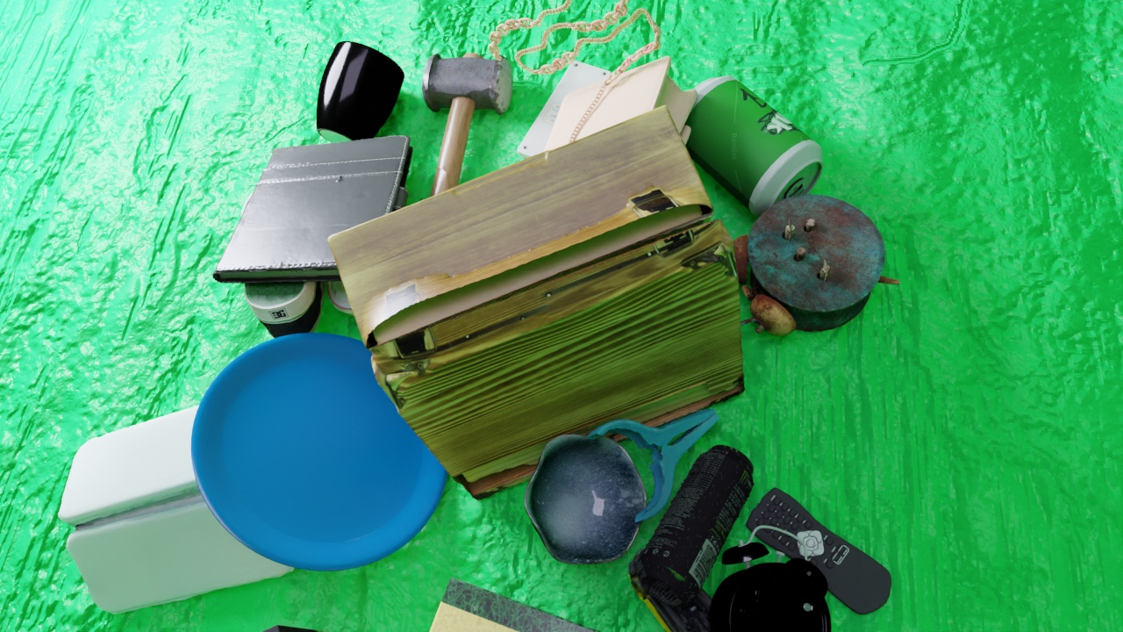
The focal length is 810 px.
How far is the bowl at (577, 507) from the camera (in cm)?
69.3
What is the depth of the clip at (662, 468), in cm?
68.4
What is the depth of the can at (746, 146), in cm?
80.0
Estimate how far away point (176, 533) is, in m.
0.695
